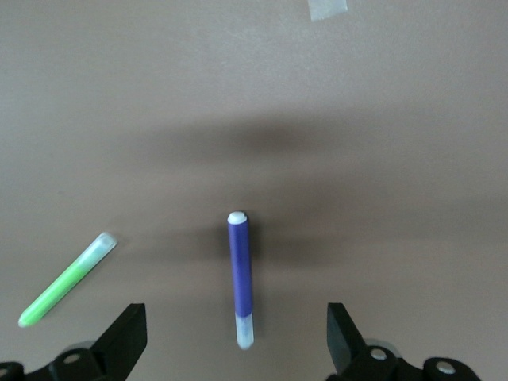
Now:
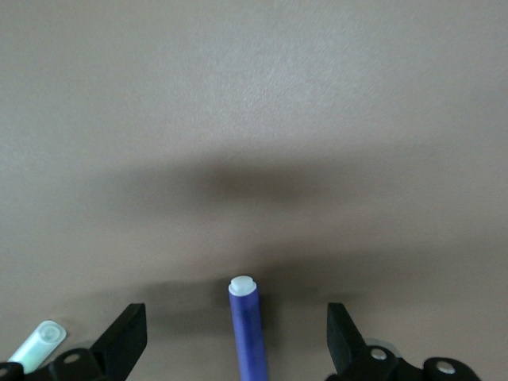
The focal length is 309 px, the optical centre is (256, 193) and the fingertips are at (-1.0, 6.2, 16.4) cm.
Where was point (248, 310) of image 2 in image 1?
[240, 234]
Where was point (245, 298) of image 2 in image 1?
[239, 226]
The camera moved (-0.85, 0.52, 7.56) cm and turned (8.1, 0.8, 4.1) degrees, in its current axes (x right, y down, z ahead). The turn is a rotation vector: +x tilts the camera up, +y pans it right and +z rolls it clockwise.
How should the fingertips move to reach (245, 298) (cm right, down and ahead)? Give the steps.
Match in image 1: (239, 226)
Lens distortion: small, but the parallax is too slight for a reliable depth
Estimated depth ≈ 16.2 cm
Right of the camera = (x - centre x) · depth / focal length = (245 - 256) · 16.2 / 309 = -0.6 cm
Down from the camera = (y - centre y) · depth / focal length = (298 - 193) · 16.2 / 309 = 5.5 cm
Offset = (right, down, depth) - fingertips = (-0.6, 5.5, 16.2) - (-1.0, 6.2, 16.4) = (0.4, -0.7, -0.2) cm
Between the fingers? yes
